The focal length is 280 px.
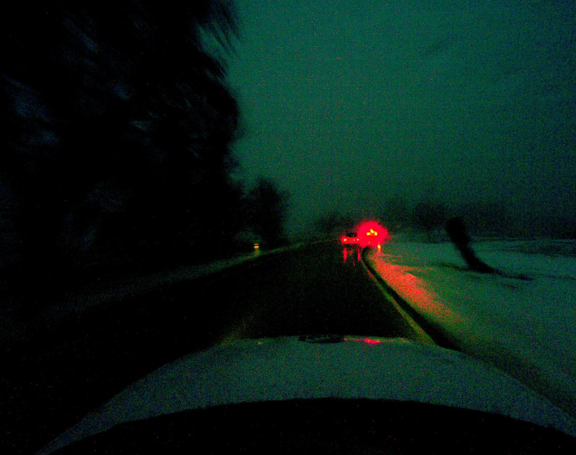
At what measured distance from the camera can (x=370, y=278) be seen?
28.6 feet

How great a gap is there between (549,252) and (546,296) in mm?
11877

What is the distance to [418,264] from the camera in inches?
445

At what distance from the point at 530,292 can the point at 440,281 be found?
1.98 metres

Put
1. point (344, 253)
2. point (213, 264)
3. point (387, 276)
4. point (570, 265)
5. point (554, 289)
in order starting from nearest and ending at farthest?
point (554, 289)
point (387, 276)
point (570, 265)
point (213, 264)
point (344, 253)

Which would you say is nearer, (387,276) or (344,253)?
(387,276)

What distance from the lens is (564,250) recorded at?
14859 mm

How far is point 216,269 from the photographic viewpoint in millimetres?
11596

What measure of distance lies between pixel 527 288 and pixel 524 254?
32.7 ft

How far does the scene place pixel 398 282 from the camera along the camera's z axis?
763 cm

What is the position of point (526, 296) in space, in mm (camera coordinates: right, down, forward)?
(5393, 1526, 5741)

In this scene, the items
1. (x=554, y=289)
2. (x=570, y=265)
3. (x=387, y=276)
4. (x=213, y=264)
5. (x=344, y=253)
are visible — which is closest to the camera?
(x=554, y=289)

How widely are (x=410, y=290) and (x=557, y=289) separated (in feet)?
12.0

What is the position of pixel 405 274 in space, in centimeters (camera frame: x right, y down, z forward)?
(352, 135, 789)

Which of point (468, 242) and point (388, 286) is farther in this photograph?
point (468, 242)

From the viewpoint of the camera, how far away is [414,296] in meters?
6.12

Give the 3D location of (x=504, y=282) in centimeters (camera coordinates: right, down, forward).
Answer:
(605, 152, 716)

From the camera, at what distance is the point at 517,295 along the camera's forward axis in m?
5.78

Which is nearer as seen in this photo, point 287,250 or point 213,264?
point 213,264

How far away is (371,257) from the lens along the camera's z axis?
15644 millimetres

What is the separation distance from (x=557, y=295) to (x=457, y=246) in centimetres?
398

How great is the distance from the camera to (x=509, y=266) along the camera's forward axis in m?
9.69

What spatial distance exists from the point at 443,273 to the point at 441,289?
2752 millimetres
